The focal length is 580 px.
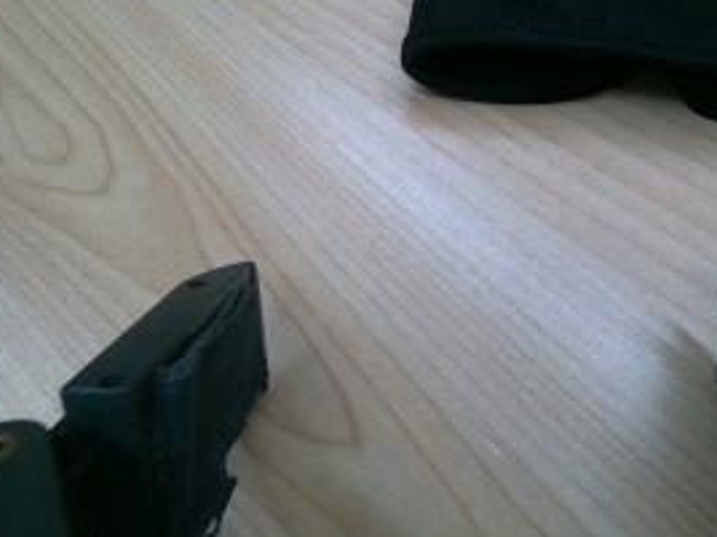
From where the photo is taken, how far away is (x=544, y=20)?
0.118m

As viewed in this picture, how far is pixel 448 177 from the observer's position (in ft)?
0.397

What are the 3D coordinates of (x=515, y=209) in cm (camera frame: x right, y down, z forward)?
(3.2, -1.2, 11.6)

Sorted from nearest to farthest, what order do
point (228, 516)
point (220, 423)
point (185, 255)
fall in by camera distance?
point (220, 423), point (228, 516), point (185, 255)

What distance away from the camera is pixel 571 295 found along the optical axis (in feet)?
0.347

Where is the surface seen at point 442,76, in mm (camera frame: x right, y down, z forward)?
(19, -43, 128)

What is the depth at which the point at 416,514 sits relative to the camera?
92 mm

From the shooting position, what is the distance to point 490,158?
0.122 metres

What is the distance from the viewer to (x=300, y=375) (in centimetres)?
10.5

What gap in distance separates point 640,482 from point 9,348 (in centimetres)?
11.2

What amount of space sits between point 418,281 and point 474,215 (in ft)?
0.062

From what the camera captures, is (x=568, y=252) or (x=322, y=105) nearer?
(x=568, y=252)

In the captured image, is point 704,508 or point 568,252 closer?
point 704,508

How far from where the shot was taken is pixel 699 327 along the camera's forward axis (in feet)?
0.327

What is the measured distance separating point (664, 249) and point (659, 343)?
0.066ft

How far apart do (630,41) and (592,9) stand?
13 mm

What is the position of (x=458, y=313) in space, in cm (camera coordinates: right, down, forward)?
(1.9, 0.8, 10.7)

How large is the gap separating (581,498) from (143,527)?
0.209 feet

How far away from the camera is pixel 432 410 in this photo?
3.92 inches

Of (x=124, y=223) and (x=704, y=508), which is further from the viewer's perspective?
(x=124, y=223)

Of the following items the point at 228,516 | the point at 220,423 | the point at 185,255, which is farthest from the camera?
the point at 185,255

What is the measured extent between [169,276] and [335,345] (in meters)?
0.036

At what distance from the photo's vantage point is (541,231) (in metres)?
0.113
